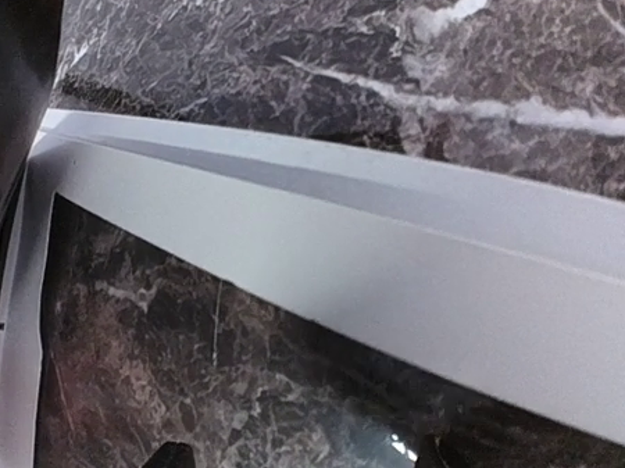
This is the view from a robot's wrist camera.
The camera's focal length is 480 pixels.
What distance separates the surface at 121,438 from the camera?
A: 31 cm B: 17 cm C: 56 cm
B: 17 cm
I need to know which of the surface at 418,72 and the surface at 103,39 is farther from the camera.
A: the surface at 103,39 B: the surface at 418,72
A: the surface at 103,39
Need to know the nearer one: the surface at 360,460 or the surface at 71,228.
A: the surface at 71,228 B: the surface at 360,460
B: the surface at 360,460
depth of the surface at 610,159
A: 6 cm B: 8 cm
B: 8 cm
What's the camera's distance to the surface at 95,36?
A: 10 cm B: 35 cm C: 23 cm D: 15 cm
C: 23 cm
